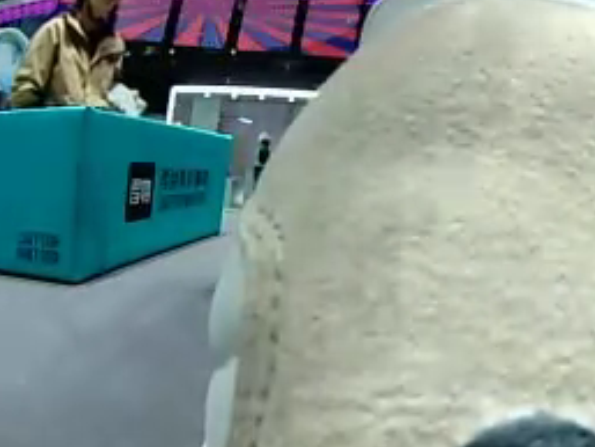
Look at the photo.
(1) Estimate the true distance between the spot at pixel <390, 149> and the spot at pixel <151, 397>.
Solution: 18.5 cm
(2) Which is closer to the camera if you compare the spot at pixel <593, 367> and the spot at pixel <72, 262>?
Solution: The spot at pixel <593, 367>
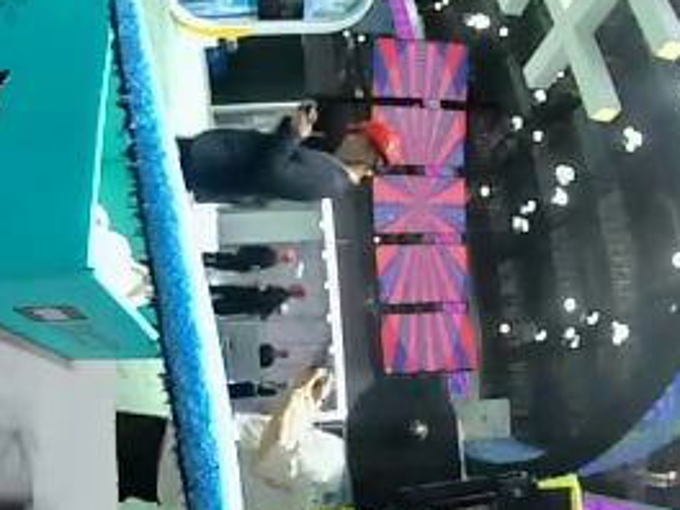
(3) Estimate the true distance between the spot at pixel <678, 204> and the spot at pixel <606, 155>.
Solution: 101.2 cm
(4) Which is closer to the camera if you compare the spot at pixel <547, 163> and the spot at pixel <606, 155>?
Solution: The spot at pixel <606, 155>
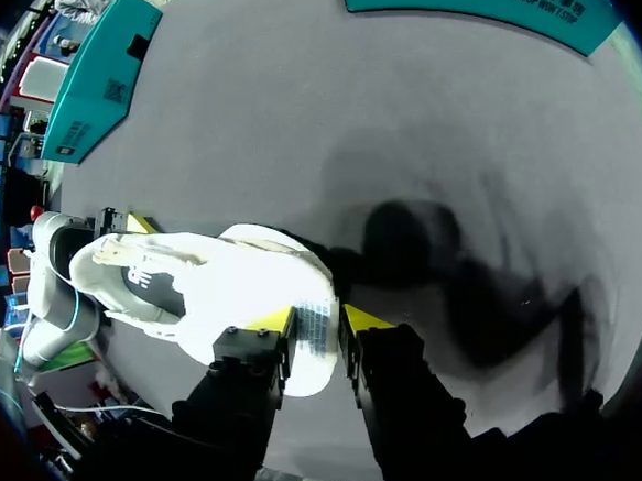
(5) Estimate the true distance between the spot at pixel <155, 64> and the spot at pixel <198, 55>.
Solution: 13.4 cm
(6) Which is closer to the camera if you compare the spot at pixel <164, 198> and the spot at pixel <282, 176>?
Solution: The spot at pixel <282, 176>
